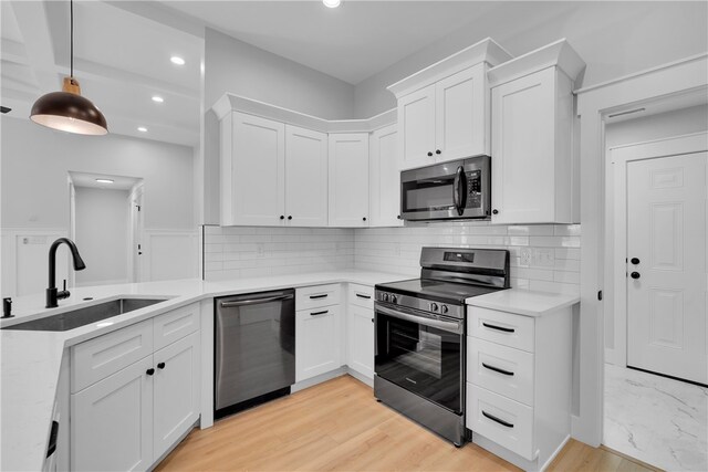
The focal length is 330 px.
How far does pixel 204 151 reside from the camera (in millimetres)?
2912

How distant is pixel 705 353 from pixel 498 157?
101 inches

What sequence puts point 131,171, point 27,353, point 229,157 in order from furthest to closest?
point 131,171
point 229,157
point 27,353

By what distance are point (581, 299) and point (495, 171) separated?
100cm

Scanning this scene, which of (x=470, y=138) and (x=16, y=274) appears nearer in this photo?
(x=470, y=138)

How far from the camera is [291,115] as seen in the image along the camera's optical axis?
121 inches

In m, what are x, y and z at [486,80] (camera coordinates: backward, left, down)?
(-2.26, -0.89, -1.06)

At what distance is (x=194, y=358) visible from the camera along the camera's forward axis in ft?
7.34

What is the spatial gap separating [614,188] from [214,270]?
3.92 m

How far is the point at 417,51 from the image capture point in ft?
10.8

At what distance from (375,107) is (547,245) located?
2345 mm

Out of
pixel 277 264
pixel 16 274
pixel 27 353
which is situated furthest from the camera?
pixel 16 274

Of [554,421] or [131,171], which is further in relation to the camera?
[131,171]

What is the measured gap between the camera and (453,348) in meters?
2.14

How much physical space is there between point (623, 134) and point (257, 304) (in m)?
3.74

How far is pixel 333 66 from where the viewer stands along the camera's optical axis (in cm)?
360

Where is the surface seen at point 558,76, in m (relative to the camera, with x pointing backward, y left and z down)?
(-2.03, -1.24, -0.97)

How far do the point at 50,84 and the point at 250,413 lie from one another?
4192 millimetres

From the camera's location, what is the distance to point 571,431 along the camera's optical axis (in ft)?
7.29

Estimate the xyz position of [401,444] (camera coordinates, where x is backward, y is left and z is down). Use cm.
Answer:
(-217, -30, 135)

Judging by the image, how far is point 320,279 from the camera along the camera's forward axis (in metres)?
3.02

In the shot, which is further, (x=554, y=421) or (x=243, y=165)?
(x=243, y=165)

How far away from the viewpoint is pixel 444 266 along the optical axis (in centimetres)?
286
